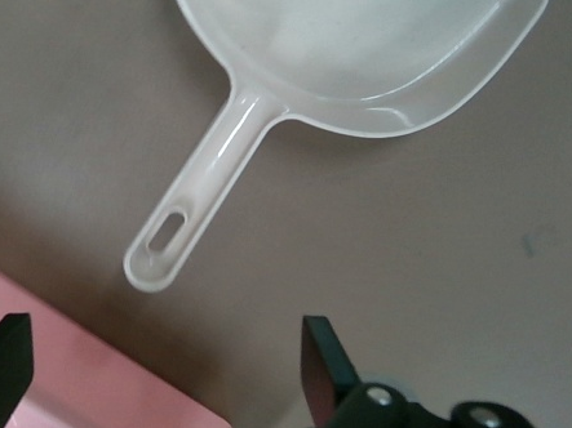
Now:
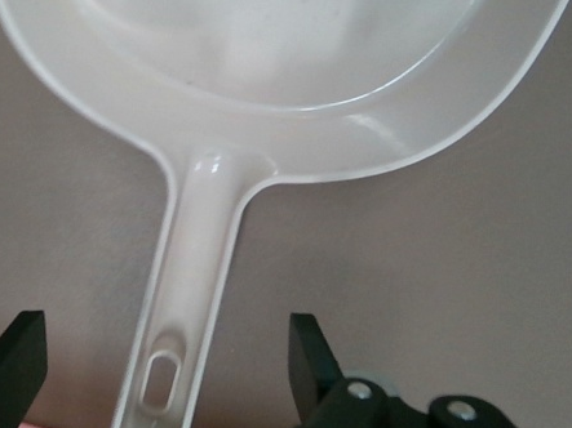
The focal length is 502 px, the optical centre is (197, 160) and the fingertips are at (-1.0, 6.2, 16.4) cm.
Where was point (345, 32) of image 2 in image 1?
[356, 53]
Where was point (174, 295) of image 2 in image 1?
[198, 177]
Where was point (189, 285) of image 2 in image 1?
[209, 175]
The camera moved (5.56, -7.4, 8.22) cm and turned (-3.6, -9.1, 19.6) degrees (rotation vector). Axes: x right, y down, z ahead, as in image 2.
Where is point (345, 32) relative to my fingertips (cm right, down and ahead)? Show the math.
Same point in image 1: (356, 53)
Lens distortion: small
Corrected for the turn = (356, 53) rotated by (3.6, 9.1, -19.6) degrees = (396, -53)
Disparity in y = -53 - 32 = -85 px
Pixels from centre = -53 - 160 = -213 px
Depth = (focal length * move down - pixels from centre * move ahead) / disparity = (502 * (-7.4) - (-213) * 8.22) / (-85) = (-3714.8 - (-1750.86)) / (-85) = -1963.94 / (-85) = 23.1 cm
Right of the camera = (x - centre x) * depth / focal length = (345 - 197) * 23.1 / 502 = 6.8 cm
Down from the camera = (y - centre y) * depth / focal length = (32 - 160) * 23.1 / 502 = -5.9 cm
Offset = (right, down, depth) - fingertips = (6.8, -5.9, 23.1) - (-1.0, 6.2, 16.4) = (7.8, -12.1, 6.7) cm
Would closing now pinch that exact spot? no
